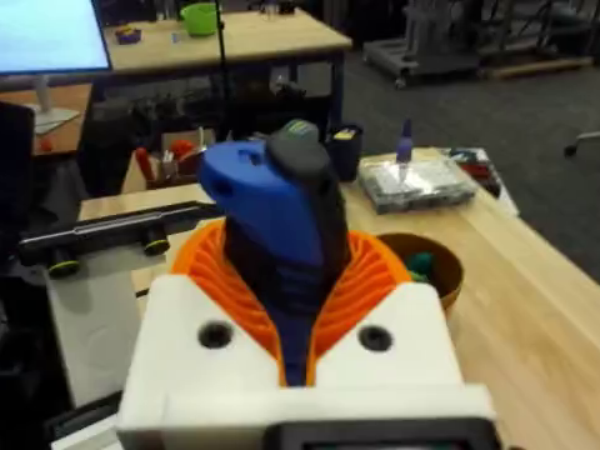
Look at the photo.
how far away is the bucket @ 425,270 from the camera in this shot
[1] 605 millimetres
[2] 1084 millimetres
[1]
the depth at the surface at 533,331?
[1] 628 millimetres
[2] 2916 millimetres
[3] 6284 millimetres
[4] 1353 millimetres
[1]
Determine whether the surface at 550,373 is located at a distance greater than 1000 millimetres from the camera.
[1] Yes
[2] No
[2]
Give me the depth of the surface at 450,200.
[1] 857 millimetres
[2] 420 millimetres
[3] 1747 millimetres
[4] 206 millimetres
[1]
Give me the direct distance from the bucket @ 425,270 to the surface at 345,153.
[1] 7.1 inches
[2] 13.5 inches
[2]
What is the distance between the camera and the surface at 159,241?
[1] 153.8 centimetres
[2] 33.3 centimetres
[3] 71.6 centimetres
[2]
